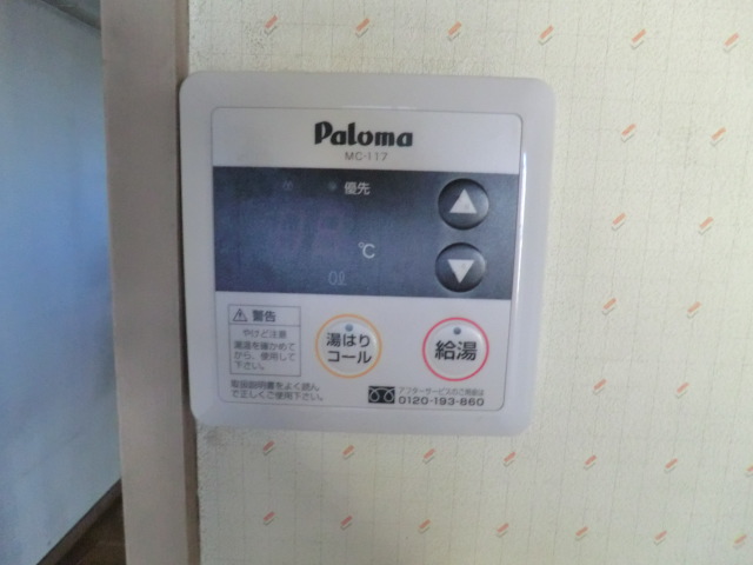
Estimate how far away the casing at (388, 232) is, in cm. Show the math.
Endpoints: (183, 252), (544, 252)
True span ≈ 11.8 cm
Apparent span = 544 - 183 = 361 px
Focal length ≈ 520 px
Depth = focal length × true span / apparent span = 520 × 11.8 / 361 = 17.0 cm
